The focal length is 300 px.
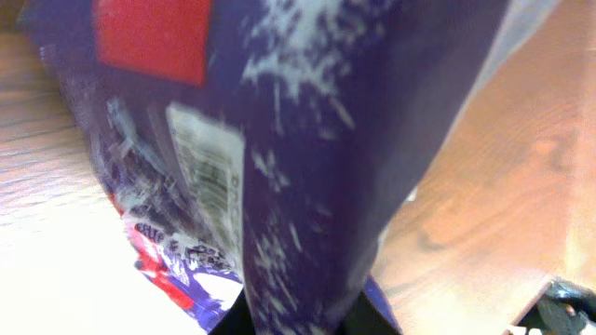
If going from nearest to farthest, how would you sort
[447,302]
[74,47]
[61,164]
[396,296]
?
[74,47], [61,164], [396,296], [447,302]

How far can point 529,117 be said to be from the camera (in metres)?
0.386

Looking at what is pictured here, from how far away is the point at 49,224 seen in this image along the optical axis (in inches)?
5.18

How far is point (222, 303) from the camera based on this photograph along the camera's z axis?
179 mm

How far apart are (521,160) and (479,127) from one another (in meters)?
0.129

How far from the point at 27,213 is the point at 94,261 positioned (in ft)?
0.114

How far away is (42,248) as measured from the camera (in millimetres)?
131

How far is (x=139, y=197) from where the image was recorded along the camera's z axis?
13.6cm

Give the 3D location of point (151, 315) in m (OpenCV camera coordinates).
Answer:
(-0.078, 0.081, 0.162)

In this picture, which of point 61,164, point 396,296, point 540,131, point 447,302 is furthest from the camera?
point 540,131

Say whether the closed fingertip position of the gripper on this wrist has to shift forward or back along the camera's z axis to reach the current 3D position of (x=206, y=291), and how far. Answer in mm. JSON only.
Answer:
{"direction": "forward", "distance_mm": 77}

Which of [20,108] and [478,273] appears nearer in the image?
[20,108]

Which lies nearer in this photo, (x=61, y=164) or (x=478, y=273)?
(x=61, y=164)

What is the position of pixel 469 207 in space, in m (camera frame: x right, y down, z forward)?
(0.195, 0.046, 0.336)

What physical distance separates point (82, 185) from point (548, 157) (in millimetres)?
568

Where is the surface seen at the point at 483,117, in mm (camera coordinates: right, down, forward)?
(202, -52, 321)

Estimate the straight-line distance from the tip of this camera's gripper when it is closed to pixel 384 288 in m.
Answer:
0.210

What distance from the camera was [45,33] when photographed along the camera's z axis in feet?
0.380

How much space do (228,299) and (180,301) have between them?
0.090 feet

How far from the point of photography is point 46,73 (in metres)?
0.123

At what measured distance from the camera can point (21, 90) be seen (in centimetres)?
12.0

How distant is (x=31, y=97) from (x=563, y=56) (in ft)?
1.904

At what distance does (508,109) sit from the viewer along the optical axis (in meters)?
0.351

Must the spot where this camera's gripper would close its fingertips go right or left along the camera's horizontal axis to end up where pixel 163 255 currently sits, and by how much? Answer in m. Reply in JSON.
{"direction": "left", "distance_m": 0.067}

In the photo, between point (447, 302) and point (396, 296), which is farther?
point (447, 302)

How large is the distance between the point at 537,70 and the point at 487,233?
0.216m

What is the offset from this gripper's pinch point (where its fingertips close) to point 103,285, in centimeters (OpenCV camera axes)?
(-9.4, 2.4, 5.2)
